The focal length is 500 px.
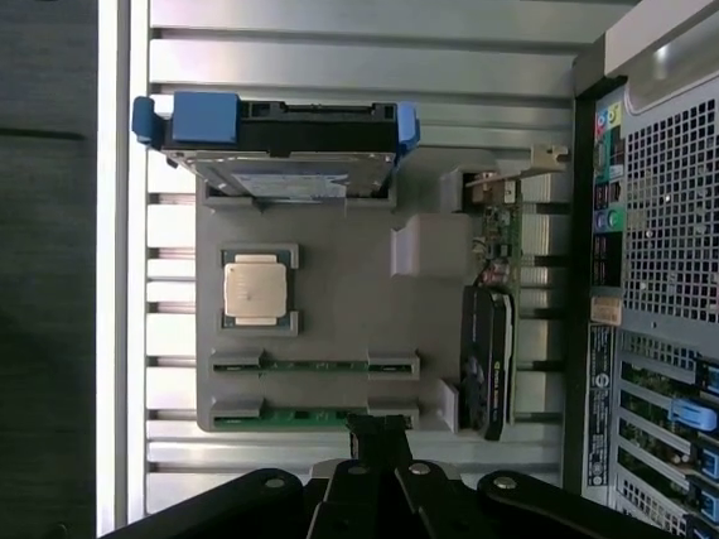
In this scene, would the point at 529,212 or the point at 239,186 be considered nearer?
the point at 239,186

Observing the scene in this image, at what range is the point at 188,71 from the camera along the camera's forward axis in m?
0.36

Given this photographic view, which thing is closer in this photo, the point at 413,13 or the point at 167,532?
the point at 167,532

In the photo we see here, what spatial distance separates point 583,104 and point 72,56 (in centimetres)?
127.3

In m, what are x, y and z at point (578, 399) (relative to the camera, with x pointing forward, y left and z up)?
(0.363, -0.161, -0.096)

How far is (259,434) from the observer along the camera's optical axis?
368mm

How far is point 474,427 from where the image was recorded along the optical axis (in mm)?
316

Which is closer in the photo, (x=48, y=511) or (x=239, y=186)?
(x=239, y=186)

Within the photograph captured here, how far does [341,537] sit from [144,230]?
332mm

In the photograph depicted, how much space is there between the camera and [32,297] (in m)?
1.20

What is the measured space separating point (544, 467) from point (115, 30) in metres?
0.46

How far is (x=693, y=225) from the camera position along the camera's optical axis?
0.841 ft

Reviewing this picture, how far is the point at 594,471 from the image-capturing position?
1.186 feet

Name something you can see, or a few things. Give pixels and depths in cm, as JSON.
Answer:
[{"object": "square silver processor", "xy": [259, 287], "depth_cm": 34.5}, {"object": "grey holder tray", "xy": [358, 311], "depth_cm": 36.2}, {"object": "dark expansion card", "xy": [487, 362], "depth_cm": 29.6}]

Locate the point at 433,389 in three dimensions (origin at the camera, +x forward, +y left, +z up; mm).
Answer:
(364, -54, -88)

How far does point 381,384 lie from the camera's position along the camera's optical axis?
0.36 m

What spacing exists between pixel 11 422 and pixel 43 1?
1030 millimetres

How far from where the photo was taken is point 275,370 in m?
0.34
